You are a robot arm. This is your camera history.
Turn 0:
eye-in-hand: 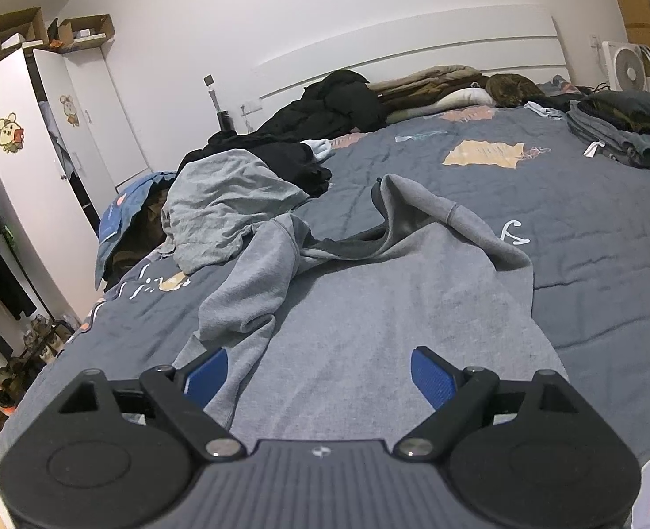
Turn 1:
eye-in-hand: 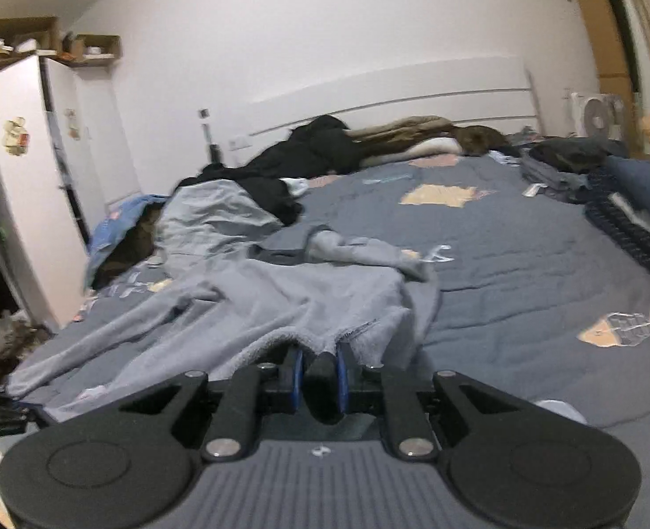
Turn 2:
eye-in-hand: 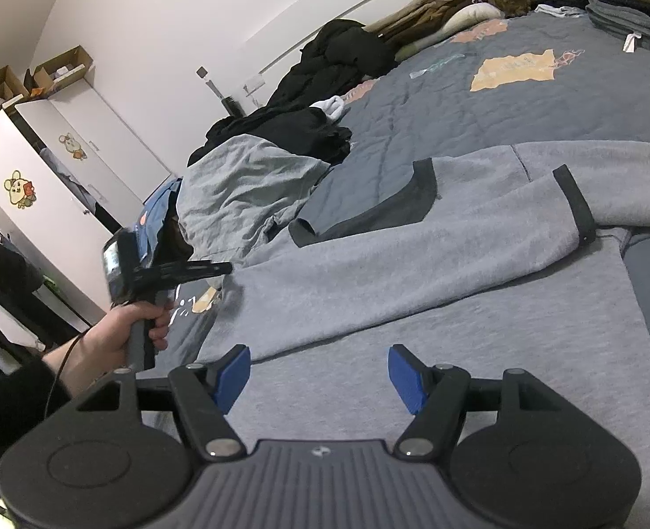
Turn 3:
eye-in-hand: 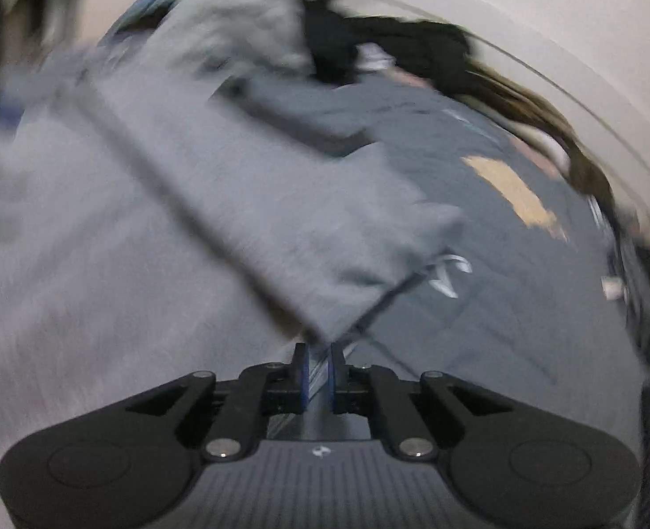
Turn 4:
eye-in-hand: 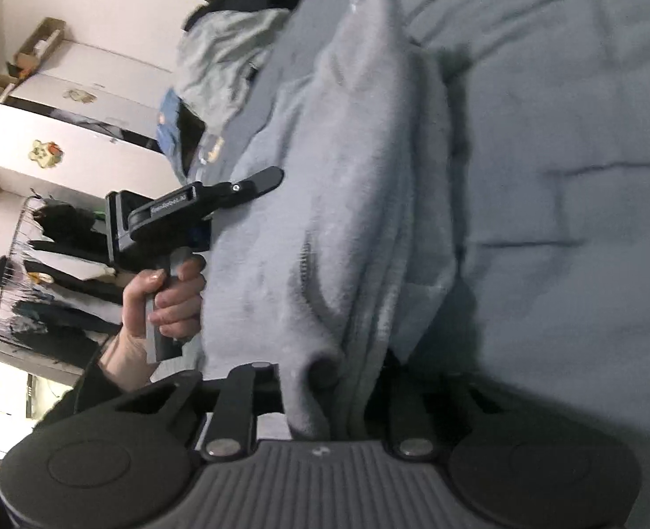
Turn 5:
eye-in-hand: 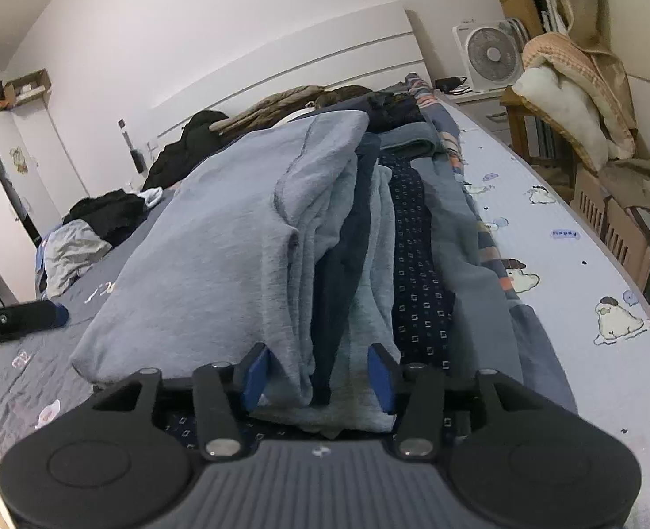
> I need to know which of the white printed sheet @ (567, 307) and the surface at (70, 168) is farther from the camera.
The surface at (70, 168).
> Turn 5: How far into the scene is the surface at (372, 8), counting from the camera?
122.9 centimeters.
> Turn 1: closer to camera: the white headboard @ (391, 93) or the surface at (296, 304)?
The surface at (296, 304).
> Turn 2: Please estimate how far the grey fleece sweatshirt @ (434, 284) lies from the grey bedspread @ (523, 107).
35.3 centimeters.
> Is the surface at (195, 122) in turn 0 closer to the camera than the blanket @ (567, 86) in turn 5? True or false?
False.
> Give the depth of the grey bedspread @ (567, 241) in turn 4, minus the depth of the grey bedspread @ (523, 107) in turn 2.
-28.6 centimeters.
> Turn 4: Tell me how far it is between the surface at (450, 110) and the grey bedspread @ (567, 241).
10.2 centimeters.
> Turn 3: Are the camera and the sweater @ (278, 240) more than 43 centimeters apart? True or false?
False.
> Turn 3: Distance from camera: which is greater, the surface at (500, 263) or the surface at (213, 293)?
The surface at (500, 263).
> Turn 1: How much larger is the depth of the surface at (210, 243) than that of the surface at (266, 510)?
69.9 centimeters.
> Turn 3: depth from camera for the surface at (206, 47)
44.2 centimeters.
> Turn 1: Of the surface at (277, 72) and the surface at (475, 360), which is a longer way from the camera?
The surface at (277, 72).
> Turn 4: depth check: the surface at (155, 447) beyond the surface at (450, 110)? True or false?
False.
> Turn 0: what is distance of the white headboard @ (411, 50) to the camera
135.6 centimeters.
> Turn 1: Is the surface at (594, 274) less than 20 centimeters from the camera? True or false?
False.
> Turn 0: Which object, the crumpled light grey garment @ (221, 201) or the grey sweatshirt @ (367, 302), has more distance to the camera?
The crumpled light grey garment.
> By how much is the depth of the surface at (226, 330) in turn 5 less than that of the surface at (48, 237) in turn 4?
136.1 centimeters.
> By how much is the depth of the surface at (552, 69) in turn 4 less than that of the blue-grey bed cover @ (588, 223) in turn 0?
23.6 centimeters.
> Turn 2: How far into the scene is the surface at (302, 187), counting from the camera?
61.5 centimeters.
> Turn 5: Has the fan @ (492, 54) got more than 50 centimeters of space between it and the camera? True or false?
True.
